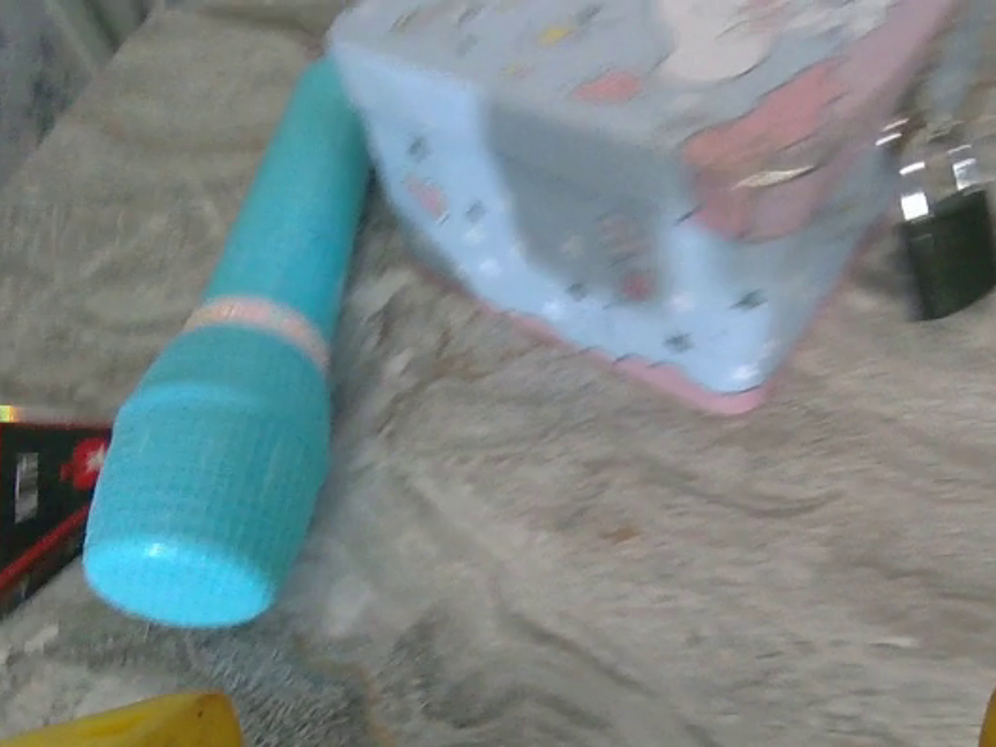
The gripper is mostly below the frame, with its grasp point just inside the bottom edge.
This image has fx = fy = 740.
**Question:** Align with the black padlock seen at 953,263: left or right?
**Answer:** right

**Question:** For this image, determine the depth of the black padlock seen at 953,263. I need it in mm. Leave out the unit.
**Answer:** 205

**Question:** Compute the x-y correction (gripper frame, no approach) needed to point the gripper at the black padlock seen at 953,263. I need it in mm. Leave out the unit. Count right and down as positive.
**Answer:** 97, -31

